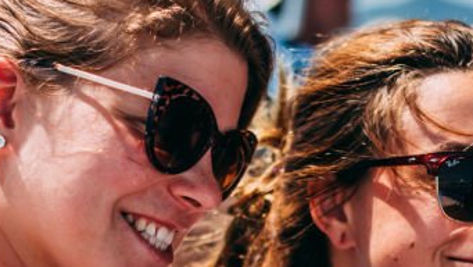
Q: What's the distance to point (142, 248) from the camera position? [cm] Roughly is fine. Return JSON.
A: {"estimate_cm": 110}
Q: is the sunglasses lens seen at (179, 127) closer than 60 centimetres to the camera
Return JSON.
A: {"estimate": false}
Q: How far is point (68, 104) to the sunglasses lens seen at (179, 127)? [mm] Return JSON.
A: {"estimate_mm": 66}
